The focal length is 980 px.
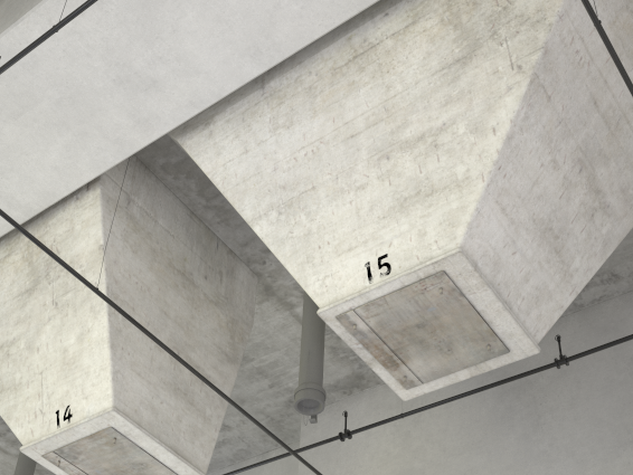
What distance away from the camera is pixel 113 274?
831 cm

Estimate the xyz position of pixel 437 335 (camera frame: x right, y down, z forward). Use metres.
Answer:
(0.85, 0.69, 7.00)

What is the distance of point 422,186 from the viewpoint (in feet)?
22.5

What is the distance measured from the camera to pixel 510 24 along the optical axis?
22.8 ft

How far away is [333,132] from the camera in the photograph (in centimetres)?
747

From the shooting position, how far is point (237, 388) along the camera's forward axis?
11.8 metres

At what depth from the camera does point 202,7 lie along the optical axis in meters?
7.48

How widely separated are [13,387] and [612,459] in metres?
5.53

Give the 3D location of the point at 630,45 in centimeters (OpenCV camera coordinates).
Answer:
(211, -126, 727)

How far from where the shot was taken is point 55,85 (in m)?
7.95

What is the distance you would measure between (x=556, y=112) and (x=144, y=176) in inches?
159

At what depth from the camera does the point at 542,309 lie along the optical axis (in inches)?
280

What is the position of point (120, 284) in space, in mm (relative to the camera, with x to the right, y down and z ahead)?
(-1667, 387, 8334)

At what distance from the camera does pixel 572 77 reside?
6.94 metres

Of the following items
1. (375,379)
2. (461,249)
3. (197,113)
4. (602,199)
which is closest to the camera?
(461,249)

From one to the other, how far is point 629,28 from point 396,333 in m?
2.55

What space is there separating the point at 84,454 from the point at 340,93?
3.55 metres

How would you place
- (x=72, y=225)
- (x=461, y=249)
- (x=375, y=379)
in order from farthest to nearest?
(x=375, y=379), (x=72, y=225), (x=461, y=249)

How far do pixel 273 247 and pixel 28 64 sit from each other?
242 cm

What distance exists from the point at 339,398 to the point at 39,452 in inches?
184

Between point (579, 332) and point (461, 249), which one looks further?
point (579, 332)

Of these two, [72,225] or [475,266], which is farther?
[72,225]

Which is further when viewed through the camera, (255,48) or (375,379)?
(375,379)
